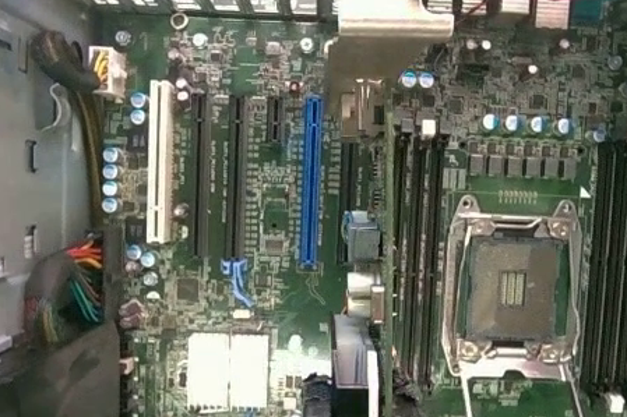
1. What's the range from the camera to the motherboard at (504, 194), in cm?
Around 30.6 cm.
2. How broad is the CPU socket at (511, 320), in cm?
Around 7.4 cm.
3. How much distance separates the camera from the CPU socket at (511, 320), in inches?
Around 12.2 in.
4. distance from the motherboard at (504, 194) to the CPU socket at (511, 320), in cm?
Around 7.1 cm.
